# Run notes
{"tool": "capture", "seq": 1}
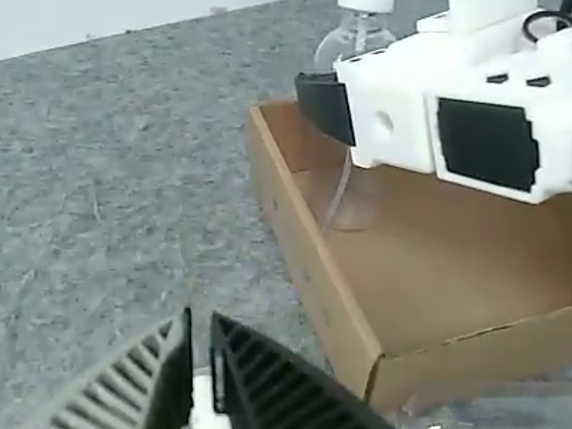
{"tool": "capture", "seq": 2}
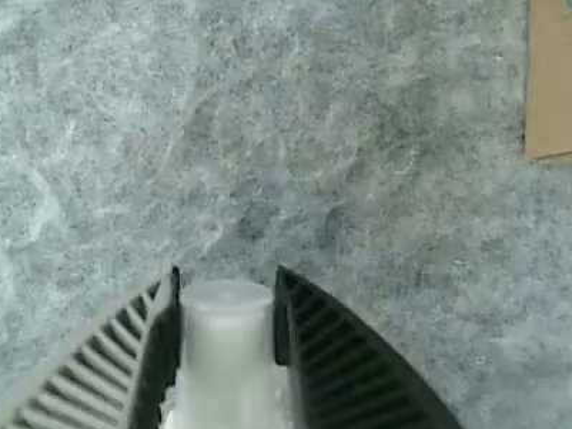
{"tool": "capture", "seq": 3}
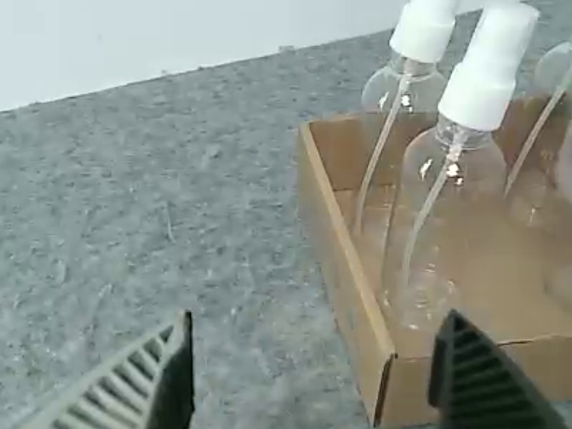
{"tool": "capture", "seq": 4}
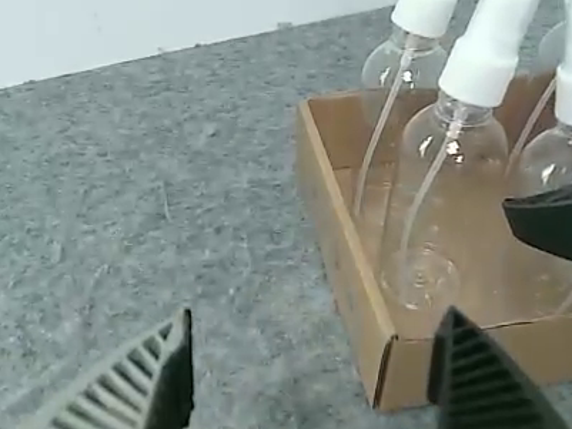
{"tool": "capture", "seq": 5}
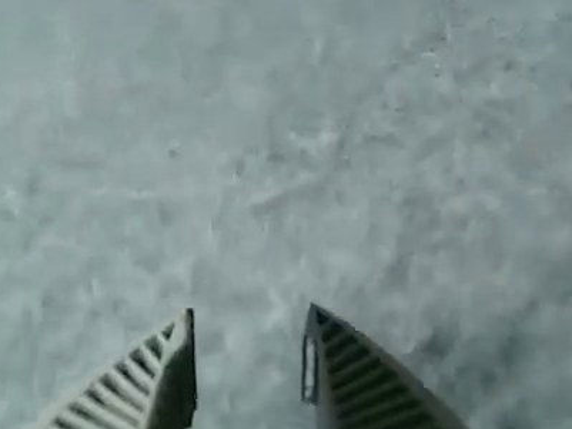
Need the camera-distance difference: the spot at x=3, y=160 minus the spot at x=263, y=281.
Close to 0.046 meters.
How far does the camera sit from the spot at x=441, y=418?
0.095 meters.
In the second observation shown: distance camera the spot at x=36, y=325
It's 0.167 meters away.
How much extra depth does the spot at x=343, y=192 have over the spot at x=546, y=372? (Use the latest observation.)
Roughly 0.044 meters farther from the camera.
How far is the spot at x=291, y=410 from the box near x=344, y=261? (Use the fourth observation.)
~0.074 meters
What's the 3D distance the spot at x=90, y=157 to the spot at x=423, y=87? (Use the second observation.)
About 0.093 meters apart.
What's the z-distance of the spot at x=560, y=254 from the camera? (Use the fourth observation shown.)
Roughly 0.232 meters.
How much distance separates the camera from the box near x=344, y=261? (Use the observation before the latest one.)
The camera is 0.312 meters from the box near x=344, y=261.
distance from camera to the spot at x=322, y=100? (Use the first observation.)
Depth: 0.255 meters.
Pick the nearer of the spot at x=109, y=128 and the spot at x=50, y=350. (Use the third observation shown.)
Looks like the spot at x=50, y=350.
